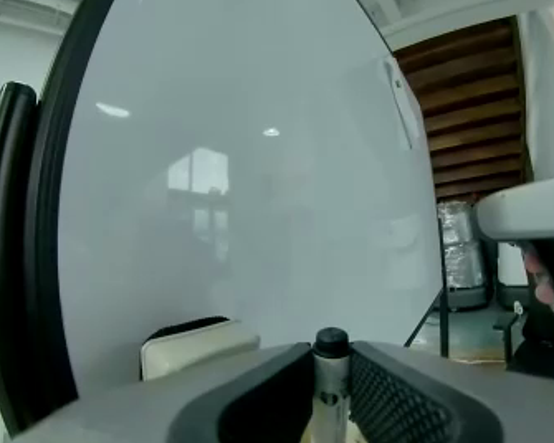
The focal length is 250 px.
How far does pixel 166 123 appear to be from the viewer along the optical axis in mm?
156

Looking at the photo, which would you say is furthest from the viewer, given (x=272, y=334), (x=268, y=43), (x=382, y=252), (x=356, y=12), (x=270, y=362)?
(x=356, y=12)

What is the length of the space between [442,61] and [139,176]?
261.6 cm

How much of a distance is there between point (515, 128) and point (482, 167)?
2.148 ft

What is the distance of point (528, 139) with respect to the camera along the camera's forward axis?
1.80 m

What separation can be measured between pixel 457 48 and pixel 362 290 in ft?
7.81

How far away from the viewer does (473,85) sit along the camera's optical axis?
68.16 inches

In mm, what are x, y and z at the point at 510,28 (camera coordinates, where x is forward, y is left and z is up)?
(1148, -1807, 1583)

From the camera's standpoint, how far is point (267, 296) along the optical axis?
21.3cm

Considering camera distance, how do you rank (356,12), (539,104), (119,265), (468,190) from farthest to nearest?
(468,190), (539,104), (356,12), (119,265)

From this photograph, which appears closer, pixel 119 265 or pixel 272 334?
pixel 119 265

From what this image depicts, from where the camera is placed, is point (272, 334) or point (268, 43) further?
point (268, 43)

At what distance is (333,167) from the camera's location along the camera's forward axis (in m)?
0.32

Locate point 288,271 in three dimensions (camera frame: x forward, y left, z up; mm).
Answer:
(238, -11, -49)

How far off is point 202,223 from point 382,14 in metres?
2.12

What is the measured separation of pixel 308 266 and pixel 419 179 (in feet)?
2.26

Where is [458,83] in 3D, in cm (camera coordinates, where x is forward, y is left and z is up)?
(180.1, -169.9, 134.4)

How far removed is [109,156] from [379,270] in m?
0.41

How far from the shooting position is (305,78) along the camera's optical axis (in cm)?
29.4

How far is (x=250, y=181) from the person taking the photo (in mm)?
212

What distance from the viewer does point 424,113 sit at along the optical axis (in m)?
2.17

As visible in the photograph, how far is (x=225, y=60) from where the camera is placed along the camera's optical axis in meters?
0.20

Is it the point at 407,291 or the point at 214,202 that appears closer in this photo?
the point at 214,202
